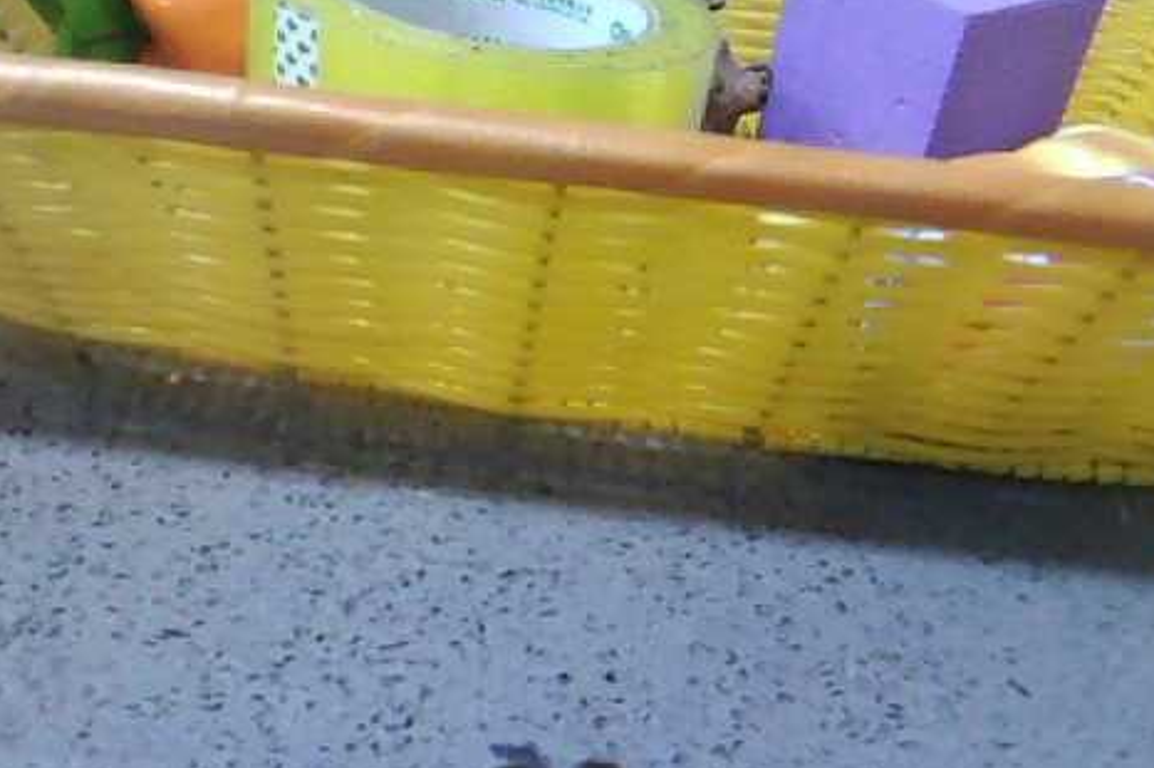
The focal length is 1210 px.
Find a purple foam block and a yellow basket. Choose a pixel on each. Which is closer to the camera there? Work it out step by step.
Purple foam block: at (912, 50), depth ≈ 31.4 cm
Yellow basket: at (523, 266), depth ≈ 19.3 cm
Comparison: 19.3 < 31.4
Closer to the camera: yellow basket
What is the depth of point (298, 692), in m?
0.183
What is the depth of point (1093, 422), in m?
0.222
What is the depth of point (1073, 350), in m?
0.201
